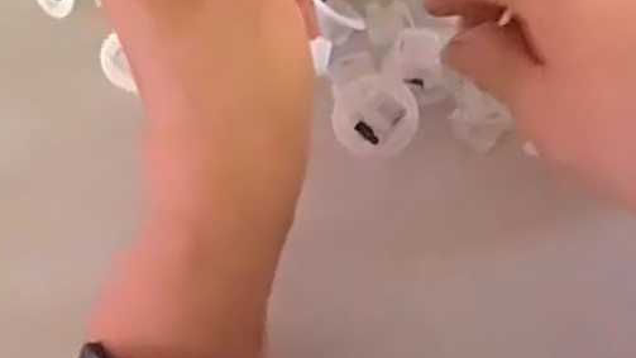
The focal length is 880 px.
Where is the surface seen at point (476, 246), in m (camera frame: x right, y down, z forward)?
(0.061, 0.025, 0.335)

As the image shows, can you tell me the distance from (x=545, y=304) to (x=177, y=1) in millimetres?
178

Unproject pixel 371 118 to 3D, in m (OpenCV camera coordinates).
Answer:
(0.021, -0.024, 0.344)

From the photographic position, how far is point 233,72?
248mm

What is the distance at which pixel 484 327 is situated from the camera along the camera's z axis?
0.330 m

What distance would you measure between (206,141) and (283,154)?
0.024 metres

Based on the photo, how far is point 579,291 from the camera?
12.84 inches

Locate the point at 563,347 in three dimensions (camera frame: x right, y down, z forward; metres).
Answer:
(0.091, 0.062, 0.325)

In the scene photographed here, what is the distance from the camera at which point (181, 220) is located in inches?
10.08

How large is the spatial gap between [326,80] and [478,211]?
0.085m

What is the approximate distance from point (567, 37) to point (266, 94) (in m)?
0.090

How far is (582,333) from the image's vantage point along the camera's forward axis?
0.324 metres

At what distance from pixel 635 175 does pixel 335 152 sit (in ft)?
0.416

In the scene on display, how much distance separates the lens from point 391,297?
0.333m

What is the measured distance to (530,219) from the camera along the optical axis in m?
0.332

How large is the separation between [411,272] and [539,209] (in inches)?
2.14

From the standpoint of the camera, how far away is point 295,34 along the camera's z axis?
0.259m

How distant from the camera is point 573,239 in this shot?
328 mm
